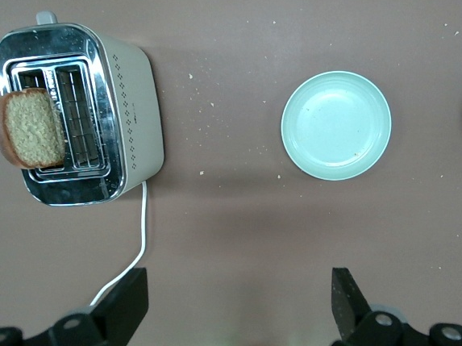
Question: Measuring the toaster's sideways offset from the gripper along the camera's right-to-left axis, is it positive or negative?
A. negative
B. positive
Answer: B

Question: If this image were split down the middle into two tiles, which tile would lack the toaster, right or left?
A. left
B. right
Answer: B

